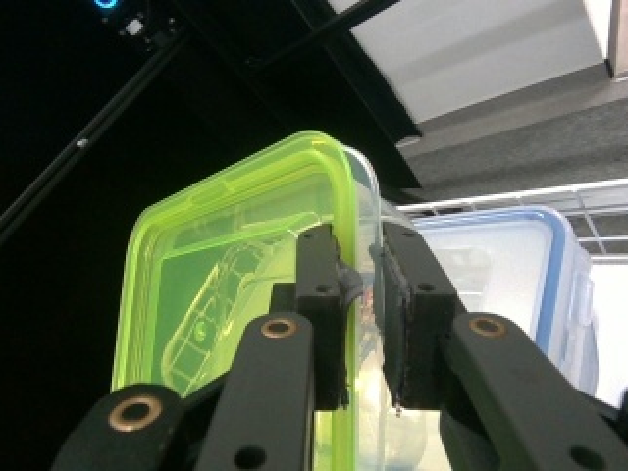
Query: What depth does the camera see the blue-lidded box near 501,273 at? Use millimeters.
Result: 175
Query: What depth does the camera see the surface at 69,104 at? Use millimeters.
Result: 1054
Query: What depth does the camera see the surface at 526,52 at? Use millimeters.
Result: 1513
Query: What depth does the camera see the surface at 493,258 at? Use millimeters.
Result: 182
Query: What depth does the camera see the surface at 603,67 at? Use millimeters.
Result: 1454
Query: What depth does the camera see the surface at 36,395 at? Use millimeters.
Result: 980
